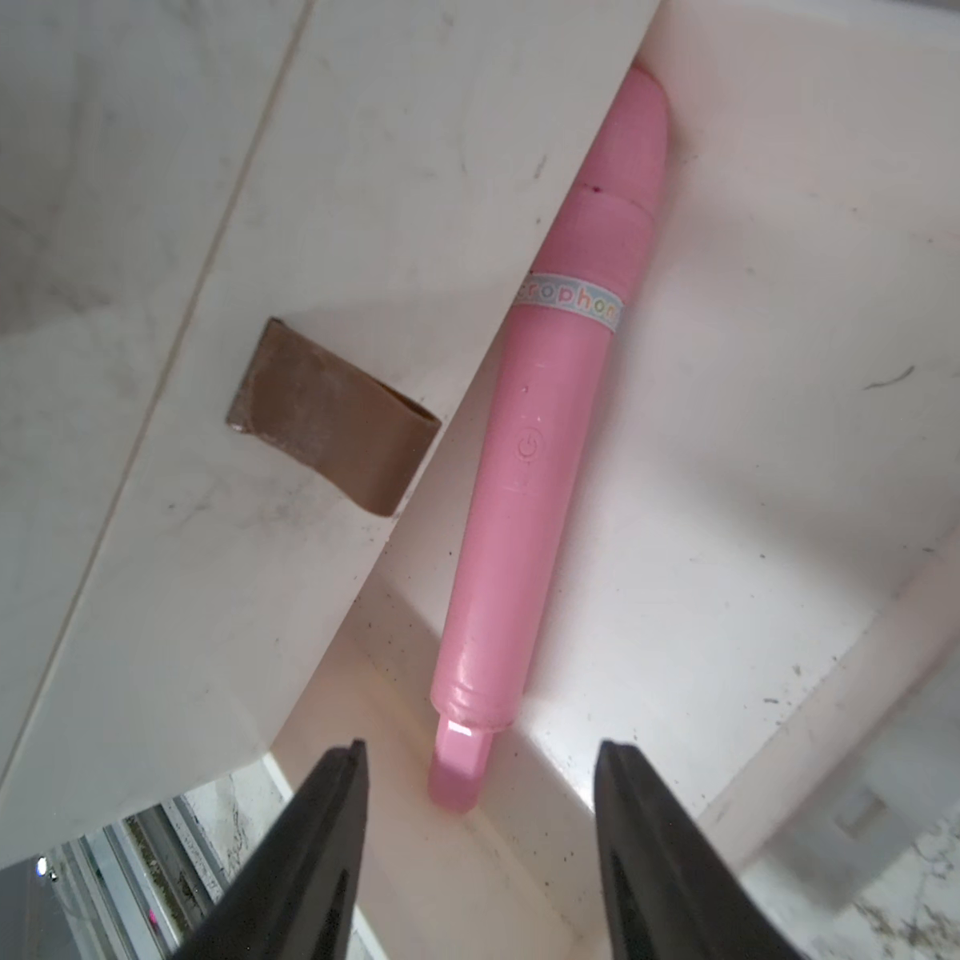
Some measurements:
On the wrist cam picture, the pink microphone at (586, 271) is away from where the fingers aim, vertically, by 6.7 centimeters up.
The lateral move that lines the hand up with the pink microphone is 3.5 centimeters right.
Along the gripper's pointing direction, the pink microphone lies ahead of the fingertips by 10.9 centimeters.
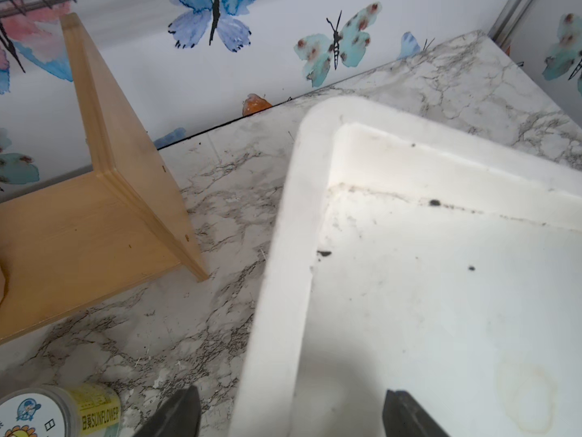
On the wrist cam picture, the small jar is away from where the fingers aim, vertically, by 14.1 centimeters down.
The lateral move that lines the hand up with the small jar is 19.8 centimeters left.
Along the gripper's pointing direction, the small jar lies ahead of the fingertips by 7.4 centimeters.
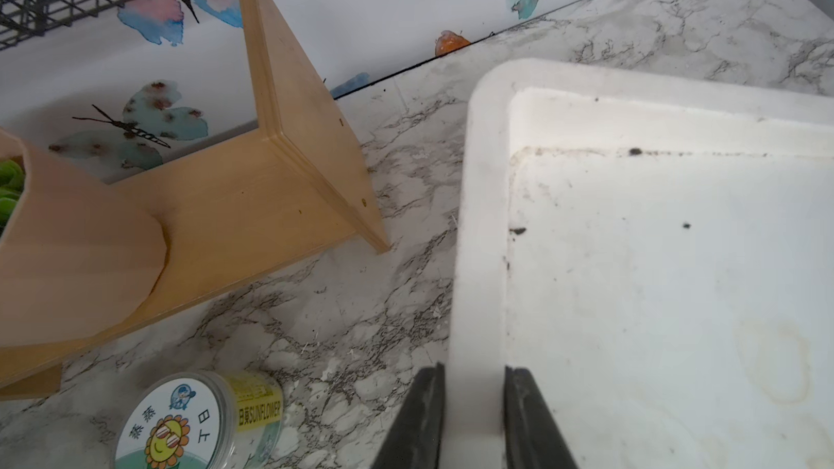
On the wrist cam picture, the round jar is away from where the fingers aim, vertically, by 17.1 centimeters down.
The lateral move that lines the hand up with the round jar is 19.3 centimeters left.
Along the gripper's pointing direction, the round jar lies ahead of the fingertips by 8.3 centimeters.
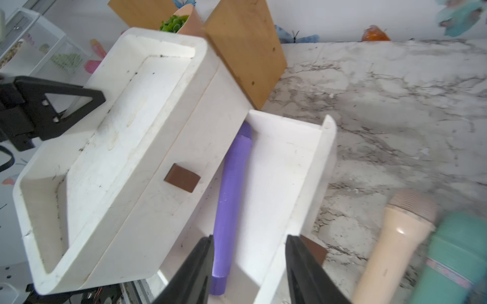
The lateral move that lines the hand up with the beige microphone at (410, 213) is 20.0 centimeters right.
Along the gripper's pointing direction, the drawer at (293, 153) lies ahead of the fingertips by 17.7 centimeters.
